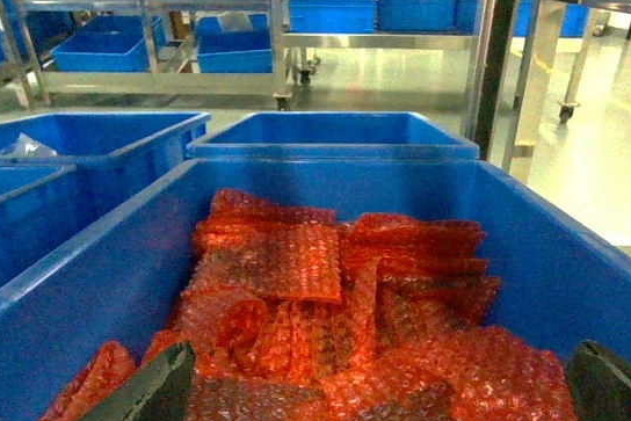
Relative to my fingertips, how far to the side is the long blue crate @ (575,263), in mm?
149 millimeters to the right
how far in front of the tool tip is the long blue crate @ (575,263), along the approach
Report lengths in mm.
191 millimeters
